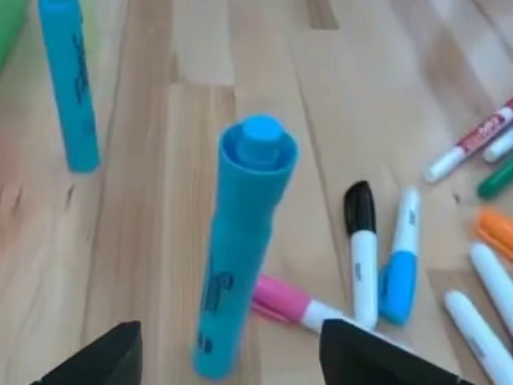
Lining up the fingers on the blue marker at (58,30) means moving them 7 cm to the left and 8 cm up.
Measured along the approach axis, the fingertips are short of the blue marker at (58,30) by 13 cm.
